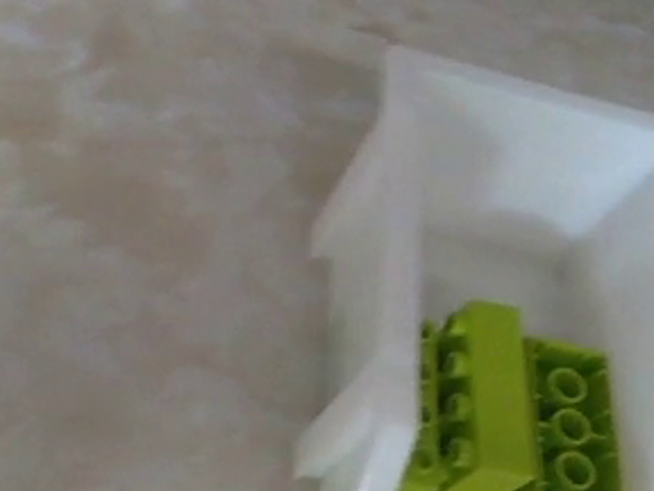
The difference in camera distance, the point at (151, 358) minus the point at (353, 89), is -109 millimeters.
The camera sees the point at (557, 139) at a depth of 339 millimeters.
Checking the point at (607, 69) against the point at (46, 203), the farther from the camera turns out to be the point at (607, 69).
